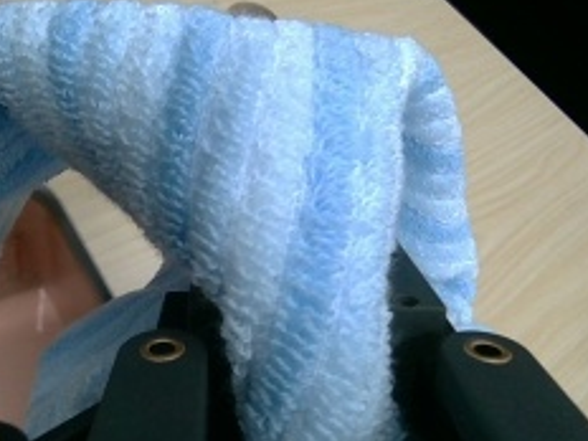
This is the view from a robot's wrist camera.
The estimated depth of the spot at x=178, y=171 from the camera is 77 millimetres.
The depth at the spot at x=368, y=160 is 78 millimetres.
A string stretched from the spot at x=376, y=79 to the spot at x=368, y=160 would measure 14 millimetres.
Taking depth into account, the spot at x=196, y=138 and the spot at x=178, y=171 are 5 millimetres apart.
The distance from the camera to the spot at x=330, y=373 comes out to 73 millimetres.
